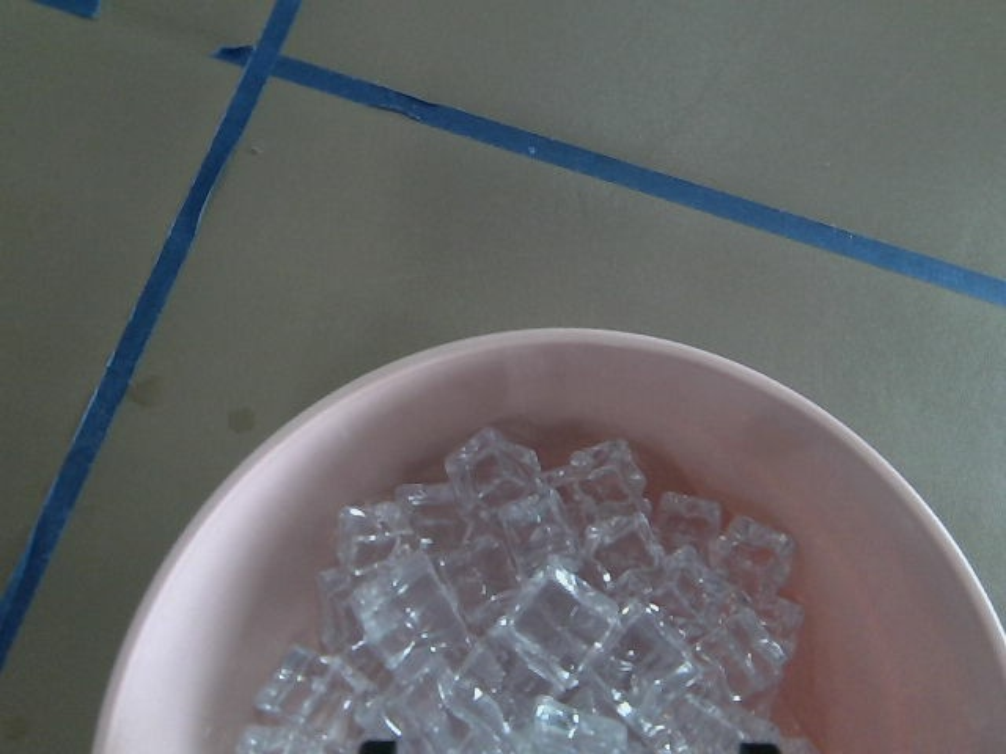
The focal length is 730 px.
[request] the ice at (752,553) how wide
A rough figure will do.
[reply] Probably around 2 centimeters.
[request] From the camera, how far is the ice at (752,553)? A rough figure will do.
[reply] 22 centimeters, roughly.
